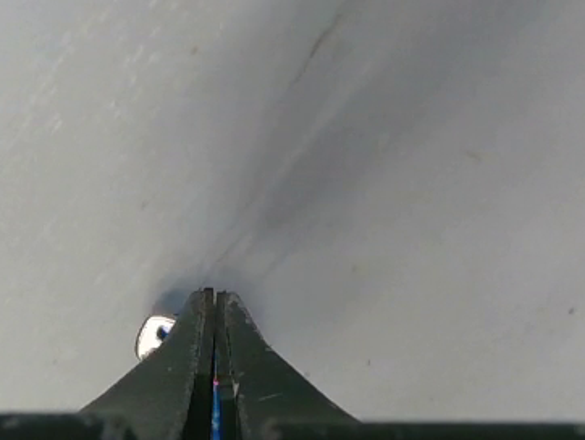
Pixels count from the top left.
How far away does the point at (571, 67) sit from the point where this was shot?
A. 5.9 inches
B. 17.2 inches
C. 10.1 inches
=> A.
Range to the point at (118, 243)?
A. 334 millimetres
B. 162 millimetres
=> B.
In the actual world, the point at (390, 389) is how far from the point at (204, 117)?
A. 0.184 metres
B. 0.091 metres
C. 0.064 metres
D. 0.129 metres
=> B.
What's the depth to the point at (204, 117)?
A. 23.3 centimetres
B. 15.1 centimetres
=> B.
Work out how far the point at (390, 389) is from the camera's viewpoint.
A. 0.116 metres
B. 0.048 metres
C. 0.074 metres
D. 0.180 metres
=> D.
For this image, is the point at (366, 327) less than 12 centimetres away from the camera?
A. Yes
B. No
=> B.
